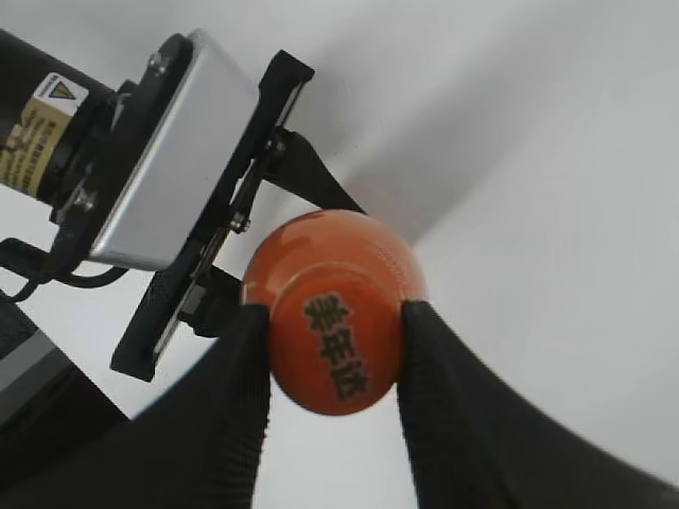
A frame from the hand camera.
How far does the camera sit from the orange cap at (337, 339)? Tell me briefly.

Depth: 10.7cm.

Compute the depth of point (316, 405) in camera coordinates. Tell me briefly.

I'd estimate 10.9cm.

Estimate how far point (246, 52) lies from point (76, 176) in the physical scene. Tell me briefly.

About 17.8cm, straight-line.

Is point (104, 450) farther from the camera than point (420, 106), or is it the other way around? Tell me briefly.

I think point (420, 106).

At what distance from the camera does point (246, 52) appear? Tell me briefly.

Close to 34.2cm.

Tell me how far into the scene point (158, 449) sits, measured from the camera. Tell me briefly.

The camera is 6.7cm from point (158, 449).

